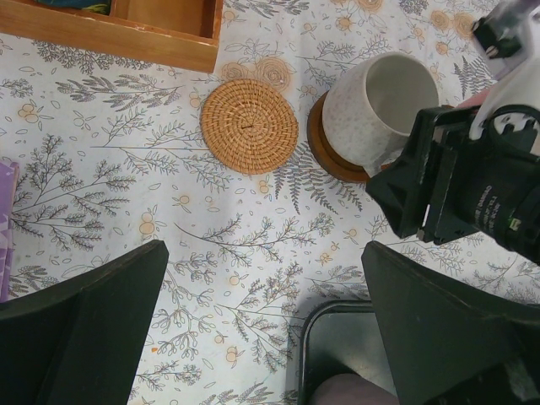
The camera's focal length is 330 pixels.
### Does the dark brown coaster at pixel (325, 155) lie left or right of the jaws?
Right.

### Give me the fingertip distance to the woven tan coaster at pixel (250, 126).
20.5 cm.

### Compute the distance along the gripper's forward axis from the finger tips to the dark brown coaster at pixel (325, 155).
17.9 cm.

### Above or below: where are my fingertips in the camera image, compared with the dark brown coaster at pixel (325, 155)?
Below.

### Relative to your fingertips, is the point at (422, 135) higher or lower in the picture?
Higher.

